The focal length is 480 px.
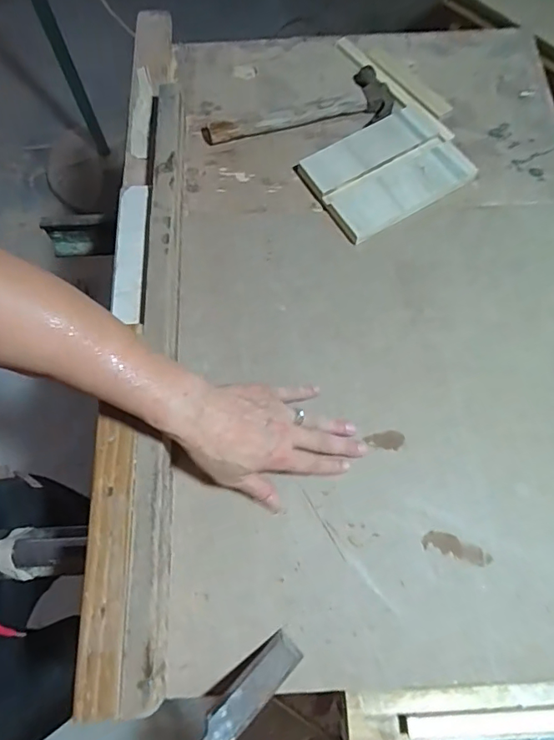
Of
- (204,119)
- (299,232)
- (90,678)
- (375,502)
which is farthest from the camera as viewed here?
(204,119)

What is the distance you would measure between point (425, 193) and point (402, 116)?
133mm

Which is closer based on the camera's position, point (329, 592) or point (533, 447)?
point (329, 592)

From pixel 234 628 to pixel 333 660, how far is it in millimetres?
98

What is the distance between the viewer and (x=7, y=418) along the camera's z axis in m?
1.471

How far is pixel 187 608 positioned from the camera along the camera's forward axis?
0.464m

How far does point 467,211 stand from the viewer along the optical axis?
2.101ft

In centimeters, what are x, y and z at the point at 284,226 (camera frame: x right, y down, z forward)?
(1.0, -18.6, 62.8)

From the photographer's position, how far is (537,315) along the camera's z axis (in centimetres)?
58.9

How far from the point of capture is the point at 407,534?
19.35 inches

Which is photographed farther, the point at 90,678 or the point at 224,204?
the point at 224,204

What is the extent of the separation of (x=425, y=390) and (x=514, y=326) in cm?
14.7

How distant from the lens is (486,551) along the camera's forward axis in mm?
486

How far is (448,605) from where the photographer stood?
467 millimetres

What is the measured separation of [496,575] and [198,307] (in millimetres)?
431

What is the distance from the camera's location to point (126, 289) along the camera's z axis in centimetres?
55.0

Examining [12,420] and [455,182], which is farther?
[12,420]

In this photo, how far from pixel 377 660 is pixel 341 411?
9.53 inches

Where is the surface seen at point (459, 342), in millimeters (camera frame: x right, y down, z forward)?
(215, -32, 570)

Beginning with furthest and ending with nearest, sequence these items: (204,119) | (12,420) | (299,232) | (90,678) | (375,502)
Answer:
(12,420) → (204,119) → (299,232) → (375,502) → (90,678)

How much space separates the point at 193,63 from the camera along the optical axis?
73.9 cm

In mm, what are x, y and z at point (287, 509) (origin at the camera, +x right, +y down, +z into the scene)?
(11, 144, 501)

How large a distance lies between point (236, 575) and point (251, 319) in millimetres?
283
